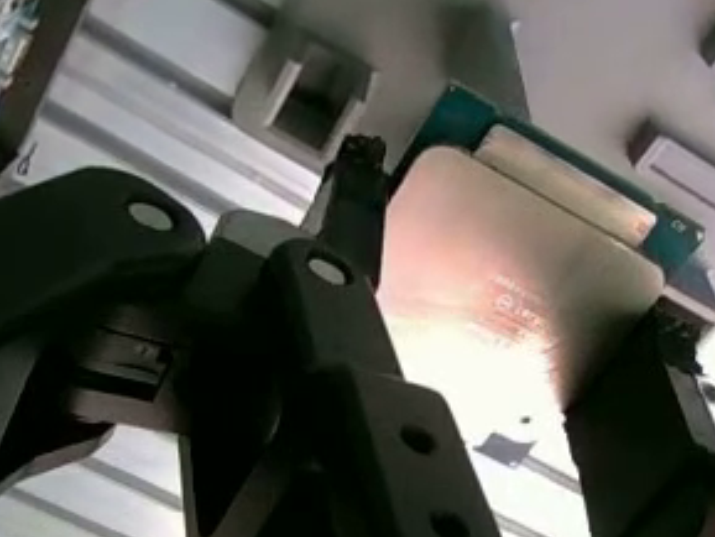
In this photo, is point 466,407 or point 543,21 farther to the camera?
point 543,21

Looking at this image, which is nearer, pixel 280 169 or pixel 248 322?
pixel 248 322

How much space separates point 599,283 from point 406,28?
0.250m

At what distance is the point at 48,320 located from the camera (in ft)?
0.297

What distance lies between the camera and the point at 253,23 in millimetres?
384

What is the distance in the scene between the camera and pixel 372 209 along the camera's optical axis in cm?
13.2

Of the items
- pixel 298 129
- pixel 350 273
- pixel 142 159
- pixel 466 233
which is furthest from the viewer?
pixel 142 159

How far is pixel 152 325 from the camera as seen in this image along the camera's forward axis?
0.343 feet

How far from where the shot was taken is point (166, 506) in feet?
1.649

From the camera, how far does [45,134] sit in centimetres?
41.1

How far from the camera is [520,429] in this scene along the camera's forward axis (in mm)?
155

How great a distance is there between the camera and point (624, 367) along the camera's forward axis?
0.144 m

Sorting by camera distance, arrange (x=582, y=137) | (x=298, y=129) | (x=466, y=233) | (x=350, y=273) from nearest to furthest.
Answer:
1. (x=350, y=273)
2. (x=466, y=233)
3. (x=298, y=129)
4. (x=582, y=137)

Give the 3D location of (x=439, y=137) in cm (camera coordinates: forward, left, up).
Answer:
(13.5, -1.1, 1.8)

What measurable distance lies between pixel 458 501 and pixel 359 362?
0.020 metres

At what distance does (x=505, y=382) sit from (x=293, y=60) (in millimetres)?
217

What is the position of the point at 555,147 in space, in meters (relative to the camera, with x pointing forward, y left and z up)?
(0.137, -0.028, 0.017)

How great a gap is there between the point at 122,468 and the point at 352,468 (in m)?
0.436

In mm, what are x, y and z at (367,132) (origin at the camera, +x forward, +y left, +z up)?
(394, -4, 53)

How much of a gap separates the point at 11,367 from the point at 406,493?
0.039 meters

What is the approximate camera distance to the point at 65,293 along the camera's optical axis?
9.2 cm

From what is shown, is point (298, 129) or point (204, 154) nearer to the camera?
point (298, 129)

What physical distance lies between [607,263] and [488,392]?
28 millimetres
